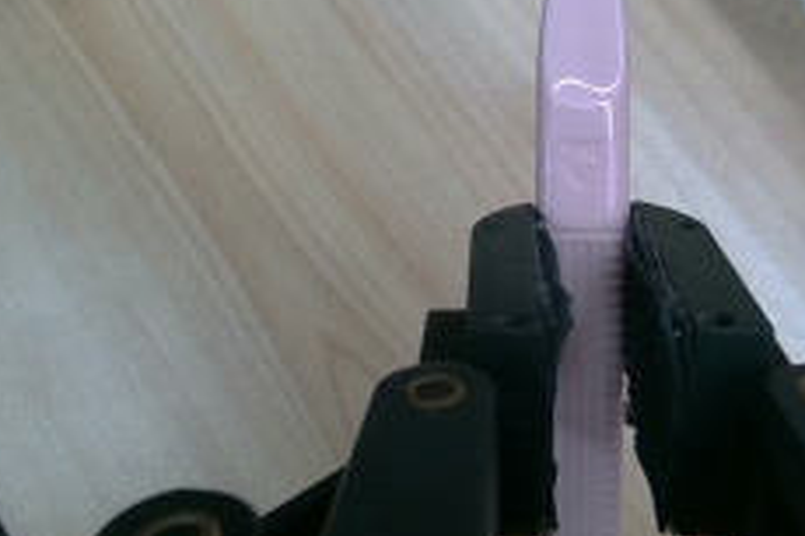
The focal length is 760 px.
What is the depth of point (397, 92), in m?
0.220
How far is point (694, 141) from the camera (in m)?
0.213
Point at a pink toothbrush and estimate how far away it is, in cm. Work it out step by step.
Location: (582, 82)
Endpoints: (544, 224), (624, 224)
Span in the image = 624 − 544 = 80 px
Physical span ≈ 1.0 cm
Distance from the camera = focal length × physical span ÷ span in the image = 760 × 1.0 ÷ 80 = 9.5 cm
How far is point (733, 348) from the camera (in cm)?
7.5
